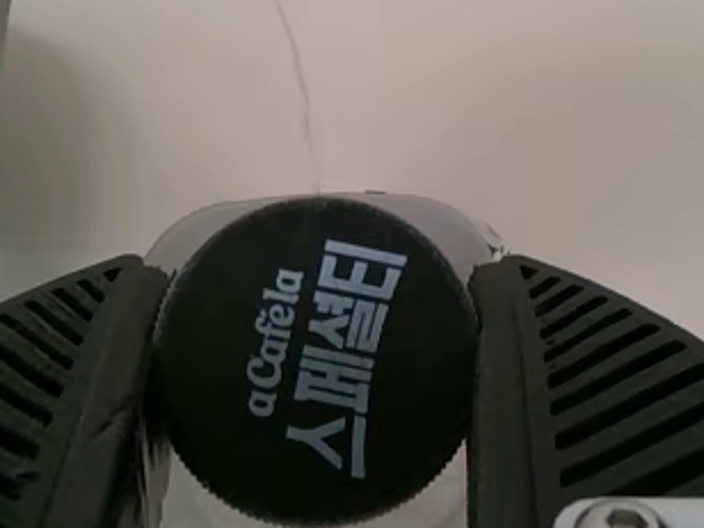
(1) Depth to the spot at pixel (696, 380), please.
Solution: 96 mm
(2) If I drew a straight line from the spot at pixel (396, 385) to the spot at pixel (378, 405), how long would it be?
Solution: 3 mm
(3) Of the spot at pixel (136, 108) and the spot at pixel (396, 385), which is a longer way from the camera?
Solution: The spot at pixel (136, 108)
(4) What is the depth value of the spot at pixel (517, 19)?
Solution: 375 mm
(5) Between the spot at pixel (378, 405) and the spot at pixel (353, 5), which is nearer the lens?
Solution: The spot at pixel (378, 405)
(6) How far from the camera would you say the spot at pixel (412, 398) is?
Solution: 103 mm
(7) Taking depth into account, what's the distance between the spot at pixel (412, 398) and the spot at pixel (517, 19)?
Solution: 304 mm
